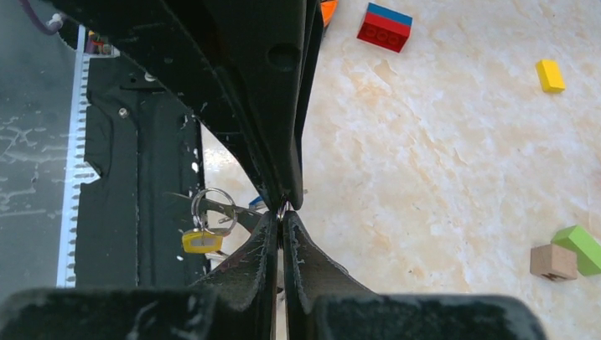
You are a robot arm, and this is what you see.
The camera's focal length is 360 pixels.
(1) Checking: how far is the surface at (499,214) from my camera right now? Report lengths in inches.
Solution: around 16.8 in
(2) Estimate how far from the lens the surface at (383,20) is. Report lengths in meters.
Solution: around 0.477 m
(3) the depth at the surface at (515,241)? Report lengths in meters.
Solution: around 0.417 m
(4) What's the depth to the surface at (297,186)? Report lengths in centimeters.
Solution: around 13.8 cm
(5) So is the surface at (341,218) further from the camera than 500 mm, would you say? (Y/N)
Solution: N
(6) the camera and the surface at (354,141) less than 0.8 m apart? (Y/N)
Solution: Y
